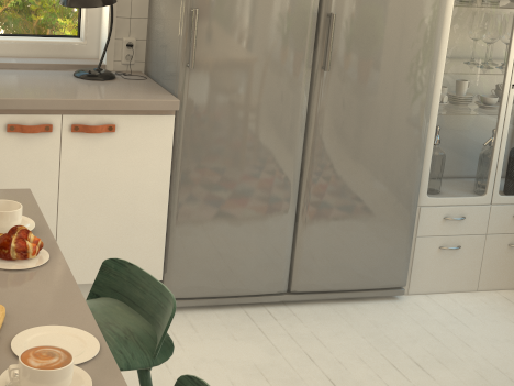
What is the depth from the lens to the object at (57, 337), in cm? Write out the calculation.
Edges: (12, 339), (99, 348)
Actual span across the view: about 16.5 cm
Apparent span = sqrt((99 - 12)^2 + (348 - 339)^2) = 87 px
Focal length: about 970 px
Distance from the camera = focal length * actual span / apparent span = 970 * 16.5 / 87 = 184.0 cm
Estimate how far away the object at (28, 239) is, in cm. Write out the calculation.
Edges: (9, 229), (37, 254)
Actual span across the view: about 8.6 cm
Apparent span = sqrt((37 - 9)^2 + (254 - 229)^2) = 38 px
Distance from the camera = focal length * actual span / apparent span = 970 * 8.6 / 38 = 219.5 cm
